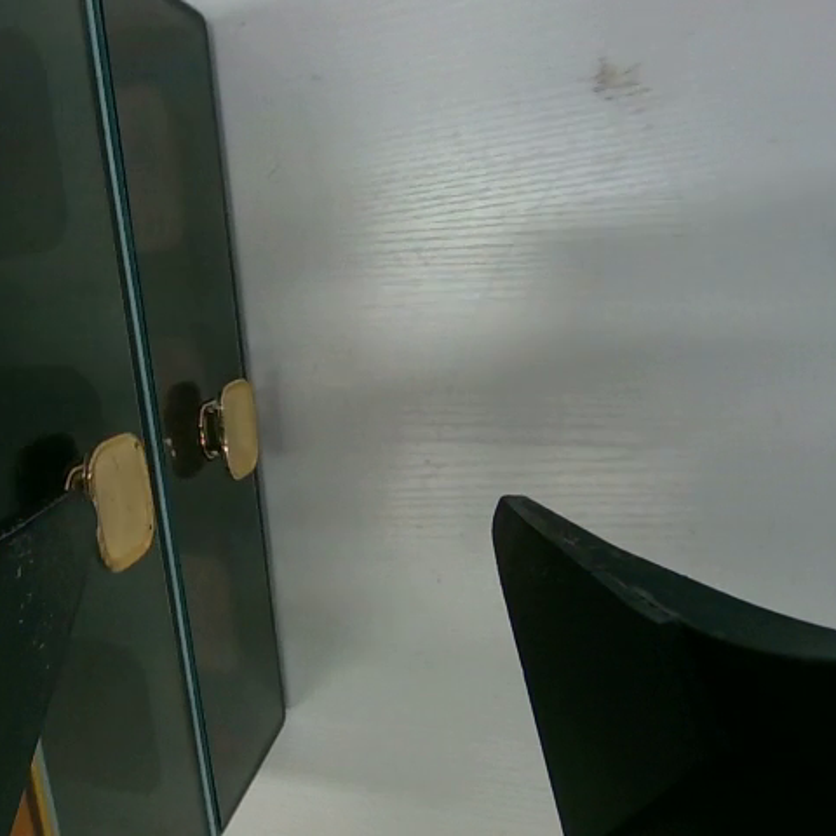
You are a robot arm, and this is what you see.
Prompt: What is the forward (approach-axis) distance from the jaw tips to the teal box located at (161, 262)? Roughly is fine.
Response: 4 inches

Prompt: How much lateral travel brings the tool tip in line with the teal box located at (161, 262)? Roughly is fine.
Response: 2 inches to the left

